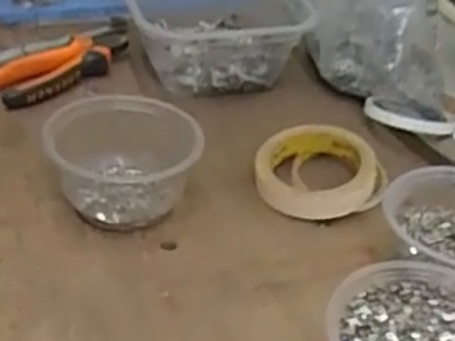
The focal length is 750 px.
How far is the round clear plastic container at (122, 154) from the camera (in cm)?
58.6
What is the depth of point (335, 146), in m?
0.619
